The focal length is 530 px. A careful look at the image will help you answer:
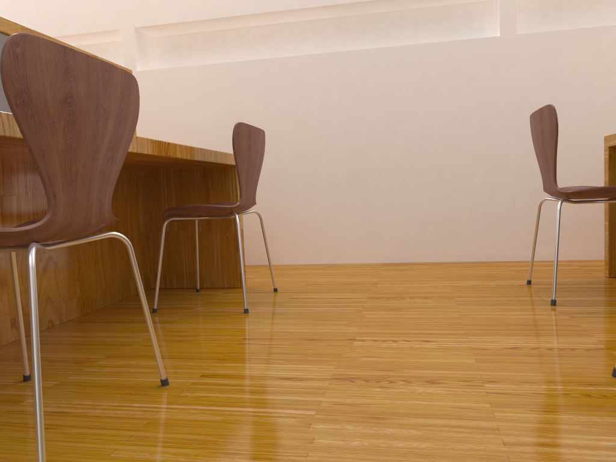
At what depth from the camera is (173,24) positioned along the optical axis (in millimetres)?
3230

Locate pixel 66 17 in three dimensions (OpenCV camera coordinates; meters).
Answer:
(-1.51, -1.34, 3.33)

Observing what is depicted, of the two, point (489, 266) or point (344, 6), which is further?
point (344, 6)

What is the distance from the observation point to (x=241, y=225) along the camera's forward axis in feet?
7.99

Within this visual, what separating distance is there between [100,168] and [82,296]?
114cm

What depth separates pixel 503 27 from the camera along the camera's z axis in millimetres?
2833

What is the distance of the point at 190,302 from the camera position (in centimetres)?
216

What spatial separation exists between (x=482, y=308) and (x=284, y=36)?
2.20 metres

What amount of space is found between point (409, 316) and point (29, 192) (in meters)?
1.31

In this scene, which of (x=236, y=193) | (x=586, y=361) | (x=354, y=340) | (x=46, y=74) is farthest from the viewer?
(x=236, y=193)

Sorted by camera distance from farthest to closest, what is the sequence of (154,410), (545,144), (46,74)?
(545,144), (154,410), (46,74)

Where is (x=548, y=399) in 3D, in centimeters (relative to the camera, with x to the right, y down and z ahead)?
(47, 33, 104)

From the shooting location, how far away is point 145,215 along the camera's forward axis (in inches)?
97.8

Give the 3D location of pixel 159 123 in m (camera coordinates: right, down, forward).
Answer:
(-0.91, -0.66, 3.26)

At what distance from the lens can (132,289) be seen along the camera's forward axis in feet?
7.71

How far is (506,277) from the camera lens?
2.43m

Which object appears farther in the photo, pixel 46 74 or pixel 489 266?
pixel 489 266

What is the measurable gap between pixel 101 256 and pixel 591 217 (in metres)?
2.43

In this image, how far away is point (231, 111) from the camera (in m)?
3.17

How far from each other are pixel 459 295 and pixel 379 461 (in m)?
1.32

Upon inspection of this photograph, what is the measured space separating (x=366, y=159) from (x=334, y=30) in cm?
85

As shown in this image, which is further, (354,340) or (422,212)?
(422,212)

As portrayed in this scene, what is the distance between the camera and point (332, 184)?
3.08 m
